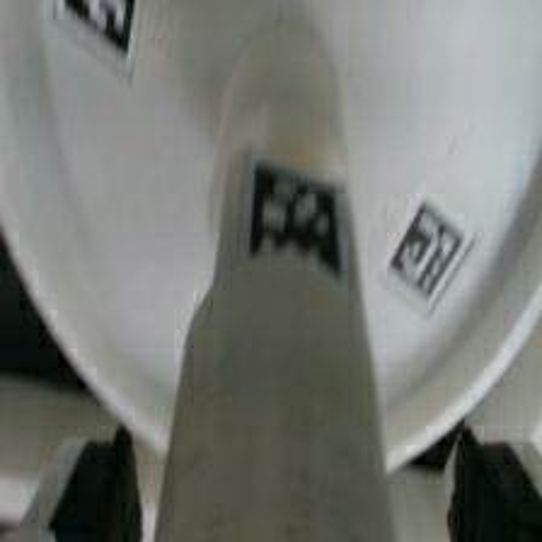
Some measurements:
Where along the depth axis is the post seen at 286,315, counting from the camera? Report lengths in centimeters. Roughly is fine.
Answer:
roughly 7 cm
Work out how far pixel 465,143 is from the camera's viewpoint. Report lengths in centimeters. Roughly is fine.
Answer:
roughly 13 cm
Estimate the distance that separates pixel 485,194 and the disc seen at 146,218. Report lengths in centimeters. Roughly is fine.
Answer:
roughly 13 cm
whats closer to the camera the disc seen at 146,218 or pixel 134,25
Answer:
pixel 134,25
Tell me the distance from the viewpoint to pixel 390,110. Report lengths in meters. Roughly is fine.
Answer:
roughly 0.13 m
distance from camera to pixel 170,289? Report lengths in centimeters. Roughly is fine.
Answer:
roughly 16 cm
